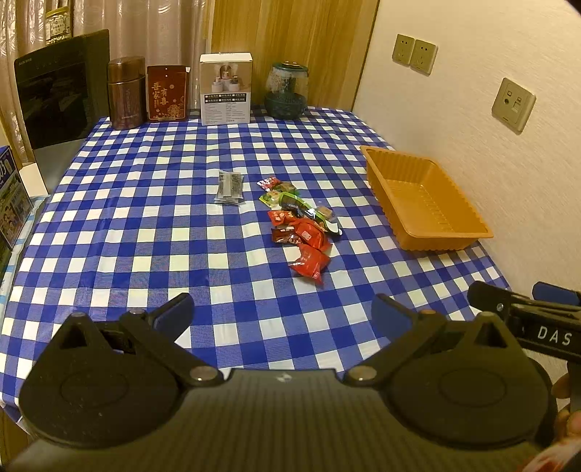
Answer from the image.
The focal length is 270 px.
sensor-to-white carton near (x=226, y=89) distance: 618 millimetres.
far object the blue-and-white checked worktop near (x=145, y=232) vs the dark red printed box near (x=167, y=93): The dark red printed box.
the grey sachet near (x=229, y=187) z distance from camera: 463 millimetres.
closer to camera (the dark green lidded jar near (x=286, y=91) vs the brown canister near (x=125, y=93)): The brown canister.
the surface at (x=406, y=353) z-depth: 66 millimetres.
